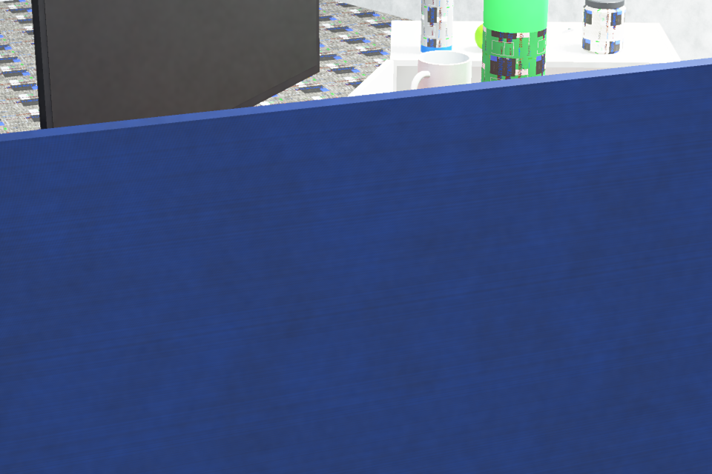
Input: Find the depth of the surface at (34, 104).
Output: 5.08 metres.
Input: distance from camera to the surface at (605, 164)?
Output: 1.53 metres.
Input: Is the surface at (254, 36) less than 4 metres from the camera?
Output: Yes.
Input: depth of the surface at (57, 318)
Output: 1.39 metres.
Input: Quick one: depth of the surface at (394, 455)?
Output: 1.56 metres.
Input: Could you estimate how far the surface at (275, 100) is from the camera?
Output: 5.12 metres.
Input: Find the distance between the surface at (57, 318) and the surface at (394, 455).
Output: 0.36 metres.
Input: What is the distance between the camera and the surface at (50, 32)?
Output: 1.55 metres.
